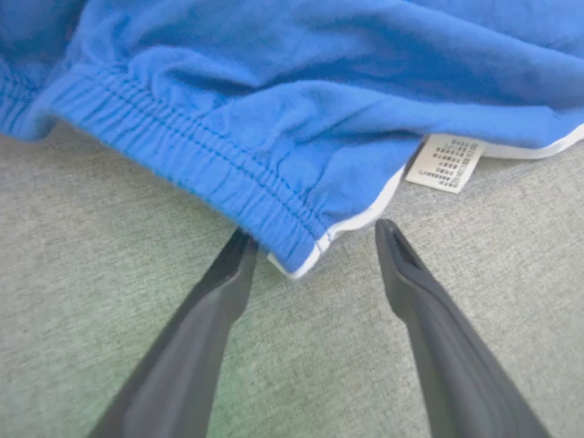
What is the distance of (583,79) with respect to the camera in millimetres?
127

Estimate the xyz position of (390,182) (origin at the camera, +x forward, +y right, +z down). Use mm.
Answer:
(111, 38, -14)

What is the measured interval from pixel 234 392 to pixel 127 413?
0.173ft

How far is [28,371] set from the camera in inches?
3.61

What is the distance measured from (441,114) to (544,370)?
4.61 inches

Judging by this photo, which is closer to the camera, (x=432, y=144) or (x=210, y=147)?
(x=210, y=147)

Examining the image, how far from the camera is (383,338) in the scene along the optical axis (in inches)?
4.34

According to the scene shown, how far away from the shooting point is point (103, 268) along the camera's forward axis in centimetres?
10.2

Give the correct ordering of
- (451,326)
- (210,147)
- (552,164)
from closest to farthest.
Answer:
(451,326) → (210,147) → (552,164)

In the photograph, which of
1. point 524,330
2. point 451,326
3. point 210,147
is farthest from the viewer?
point 524,330

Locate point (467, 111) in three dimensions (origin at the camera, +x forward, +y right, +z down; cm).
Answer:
(11.9, 7.4, -4.5)

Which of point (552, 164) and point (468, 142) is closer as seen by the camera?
point (468, 142)

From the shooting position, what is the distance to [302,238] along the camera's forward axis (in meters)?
0.091

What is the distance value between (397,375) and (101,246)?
115 mm

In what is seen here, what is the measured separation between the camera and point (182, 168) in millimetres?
88

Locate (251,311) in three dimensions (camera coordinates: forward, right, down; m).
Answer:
(0.105, -0.014, 0.032)

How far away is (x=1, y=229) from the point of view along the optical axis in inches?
4.00

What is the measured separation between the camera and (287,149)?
0.101 m

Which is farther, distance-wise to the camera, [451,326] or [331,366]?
[331,366]

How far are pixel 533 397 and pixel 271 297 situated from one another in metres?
0.118

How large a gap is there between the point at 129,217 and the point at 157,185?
0.049 feet

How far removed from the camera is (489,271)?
0.124 m

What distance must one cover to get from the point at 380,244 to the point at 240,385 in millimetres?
66
